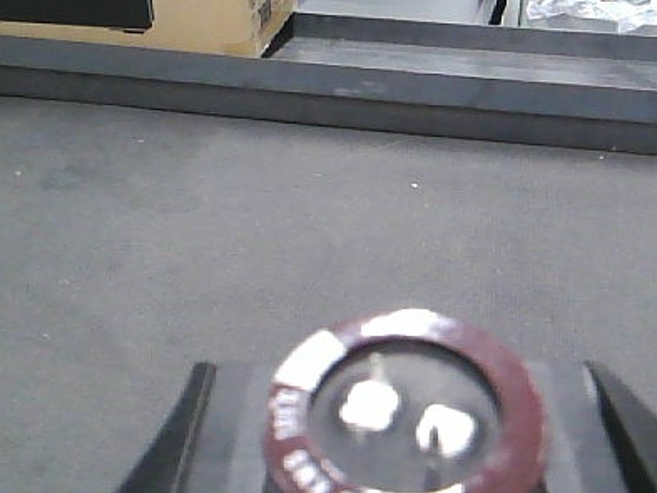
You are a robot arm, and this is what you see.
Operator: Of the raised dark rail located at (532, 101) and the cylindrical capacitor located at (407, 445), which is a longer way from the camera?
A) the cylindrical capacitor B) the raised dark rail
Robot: B
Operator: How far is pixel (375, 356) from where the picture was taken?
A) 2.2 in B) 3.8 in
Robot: B
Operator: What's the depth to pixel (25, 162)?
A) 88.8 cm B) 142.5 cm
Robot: A
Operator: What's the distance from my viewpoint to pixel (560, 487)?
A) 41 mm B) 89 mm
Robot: B
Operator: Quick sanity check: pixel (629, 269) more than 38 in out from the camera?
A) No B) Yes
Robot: A
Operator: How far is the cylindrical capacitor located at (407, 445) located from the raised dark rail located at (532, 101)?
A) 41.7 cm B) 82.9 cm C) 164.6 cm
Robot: B
